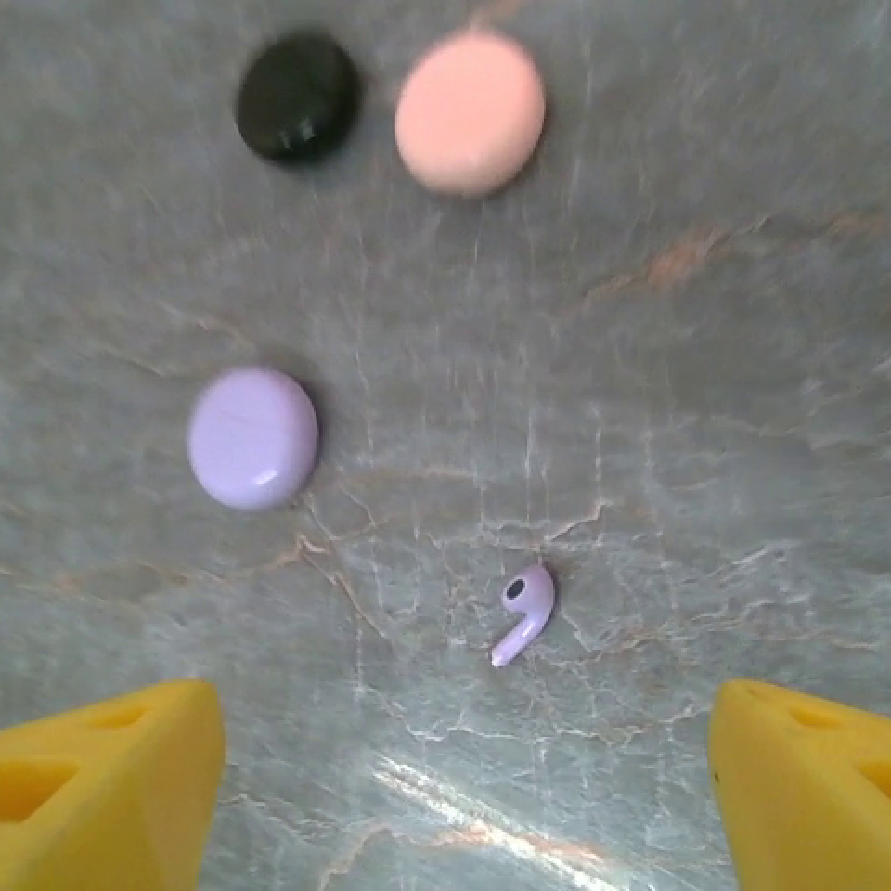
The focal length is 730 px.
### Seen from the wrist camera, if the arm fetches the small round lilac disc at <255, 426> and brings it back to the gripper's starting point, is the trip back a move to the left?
No.

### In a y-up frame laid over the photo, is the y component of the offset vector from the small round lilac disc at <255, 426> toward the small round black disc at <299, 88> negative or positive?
Positive.

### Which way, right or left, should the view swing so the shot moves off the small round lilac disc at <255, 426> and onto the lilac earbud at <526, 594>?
Right.

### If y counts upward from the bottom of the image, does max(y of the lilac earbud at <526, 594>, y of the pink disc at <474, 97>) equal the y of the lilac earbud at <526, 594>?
No.

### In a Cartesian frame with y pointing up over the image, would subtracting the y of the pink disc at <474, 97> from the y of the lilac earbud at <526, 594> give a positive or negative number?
Negative.

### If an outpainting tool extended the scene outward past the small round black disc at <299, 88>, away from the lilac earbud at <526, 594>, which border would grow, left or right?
Left.

